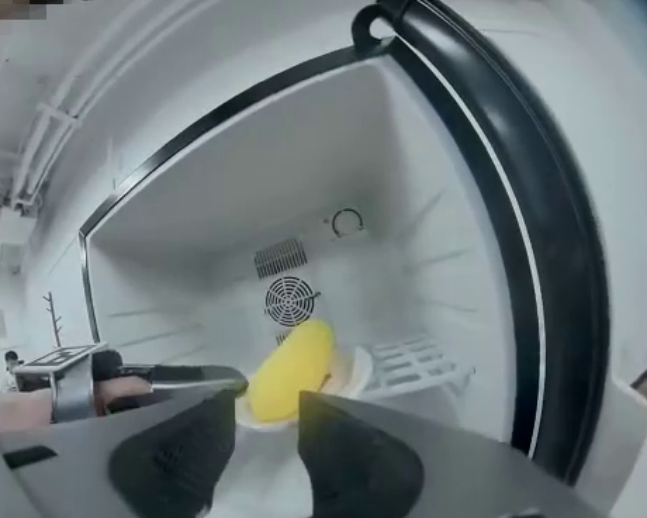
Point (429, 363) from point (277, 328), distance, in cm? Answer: 22.8 centimeters
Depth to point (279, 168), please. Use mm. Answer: 214 millimeters
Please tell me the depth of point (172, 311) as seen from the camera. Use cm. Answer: 26.9 centimeters
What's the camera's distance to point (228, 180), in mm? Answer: 202 millimeters
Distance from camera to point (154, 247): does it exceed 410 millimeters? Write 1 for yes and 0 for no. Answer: 0
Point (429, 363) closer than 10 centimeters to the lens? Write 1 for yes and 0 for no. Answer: 0
